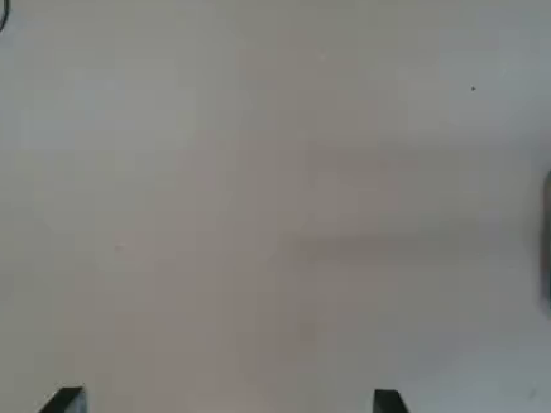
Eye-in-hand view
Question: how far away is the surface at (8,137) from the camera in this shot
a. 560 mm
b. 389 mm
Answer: a. 560 mm

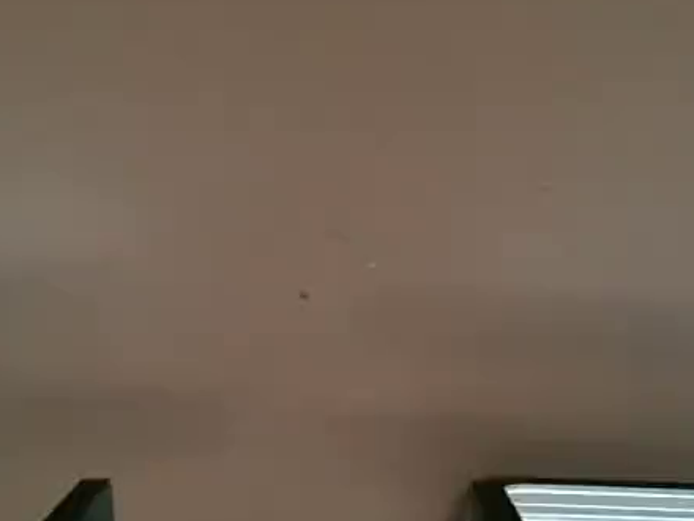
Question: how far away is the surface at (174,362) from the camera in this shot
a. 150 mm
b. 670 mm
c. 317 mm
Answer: c. 317 mm

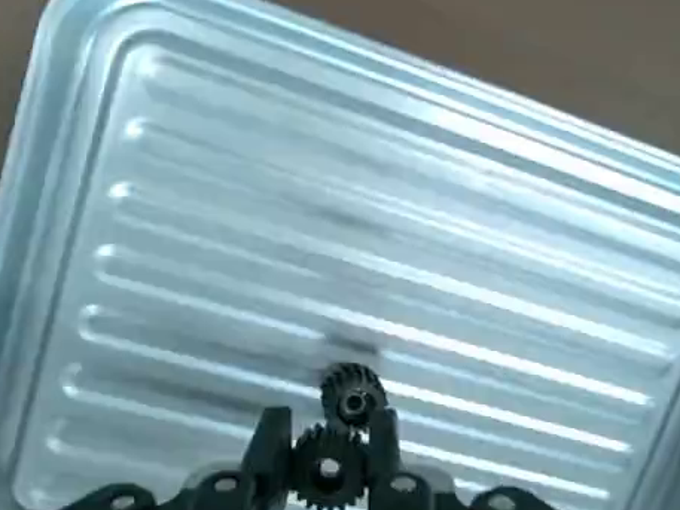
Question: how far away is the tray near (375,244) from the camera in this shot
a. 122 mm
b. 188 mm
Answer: b. 188 mm

